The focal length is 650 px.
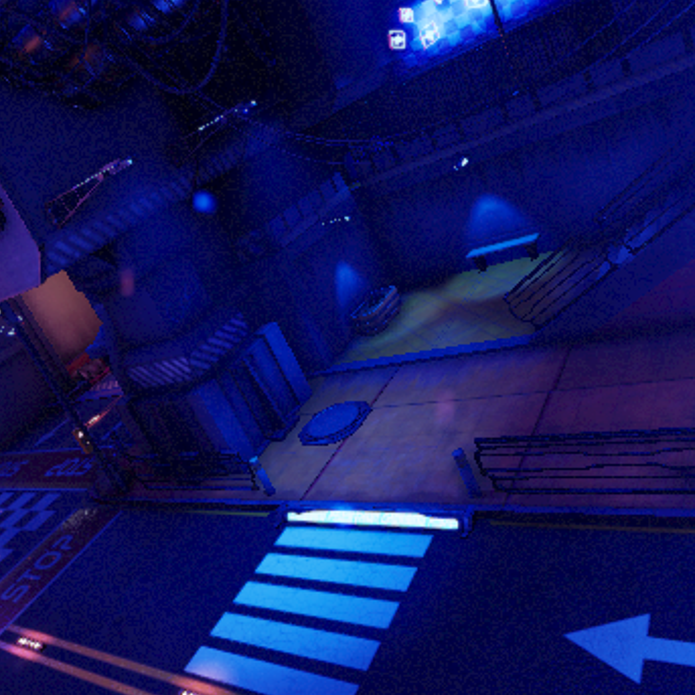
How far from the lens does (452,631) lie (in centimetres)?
1081

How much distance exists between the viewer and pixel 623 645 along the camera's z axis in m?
9.58

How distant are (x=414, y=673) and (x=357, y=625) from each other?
1571mm

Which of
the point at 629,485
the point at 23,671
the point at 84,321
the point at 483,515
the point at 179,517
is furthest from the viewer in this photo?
the point at 84,321

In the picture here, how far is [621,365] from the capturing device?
1539cm

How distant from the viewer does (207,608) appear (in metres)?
13.6

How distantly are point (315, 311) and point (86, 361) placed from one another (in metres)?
20.2

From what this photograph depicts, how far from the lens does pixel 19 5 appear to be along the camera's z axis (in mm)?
11848

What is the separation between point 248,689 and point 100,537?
29.4 feet

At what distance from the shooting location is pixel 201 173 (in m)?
20.4

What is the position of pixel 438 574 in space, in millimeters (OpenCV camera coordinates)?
(1553, 4073, 12037)

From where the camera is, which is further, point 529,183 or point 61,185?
point 529,183

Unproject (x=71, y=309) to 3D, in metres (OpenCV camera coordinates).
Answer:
(-16.46, -2.27, 36.65)

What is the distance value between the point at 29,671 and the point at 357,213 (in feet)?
59.5

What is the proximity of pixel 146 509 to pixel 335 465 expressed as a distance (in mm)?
6382

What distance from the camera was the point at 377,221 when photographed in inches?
996

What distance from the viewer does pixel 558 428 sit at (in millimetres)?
14208

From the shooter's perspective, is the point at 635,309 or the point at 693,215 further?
the point at 635,309

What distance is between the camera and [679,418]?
13.1m

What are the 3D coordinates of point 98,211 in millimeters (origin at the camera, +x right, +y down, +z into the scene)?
(-6018, -3256, 14851)

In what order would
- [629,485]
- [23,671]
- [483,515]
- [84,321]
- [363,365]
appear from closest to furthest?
[629,485] < [483,515] < [23,671] < [363,365] < [84,321]

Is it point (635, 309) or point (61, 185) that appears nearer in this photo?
point (61, 185)

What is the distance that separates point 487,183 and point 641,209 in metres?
4.71
